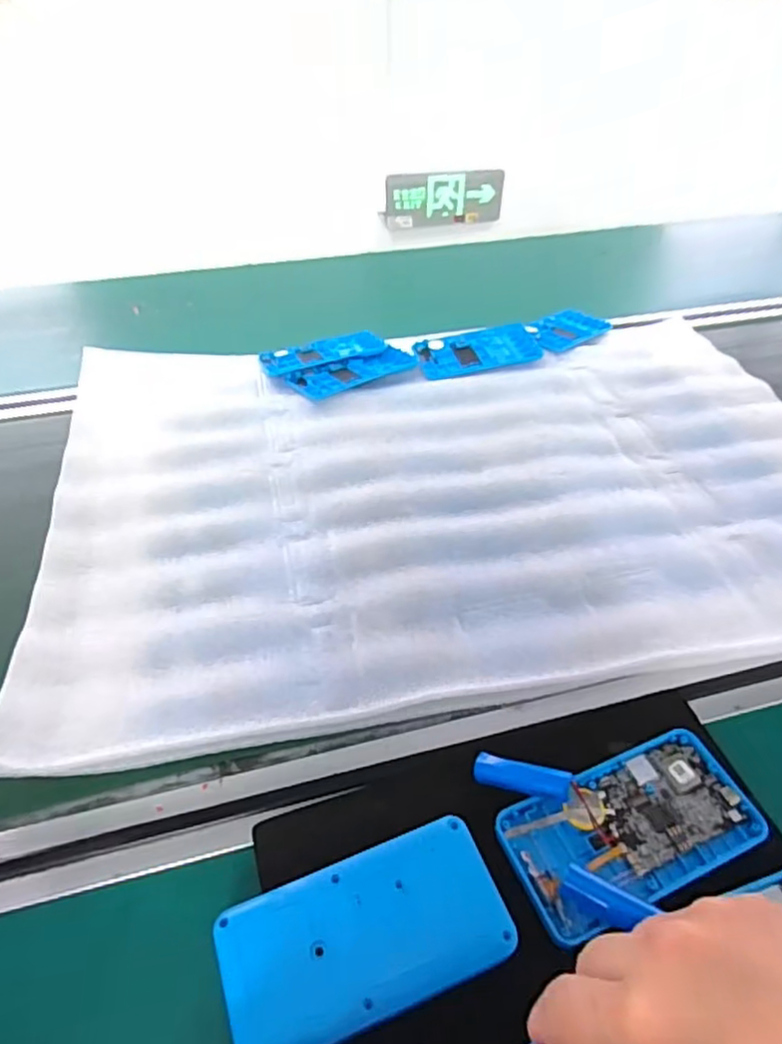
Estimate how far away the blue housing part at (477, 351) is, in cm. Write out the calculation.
Opposite edges: (419, 362), (539, 341)
Physical size ≈ 11.9 cm
Size in pixels = sqrt((539 - 419)^2 + (362 - 341)^2) = 122 px
Focal length ≈ 660 px
Depth = focal length * physical size / size in pixels = 660 * 11.9 / 122 = 64.4 cm
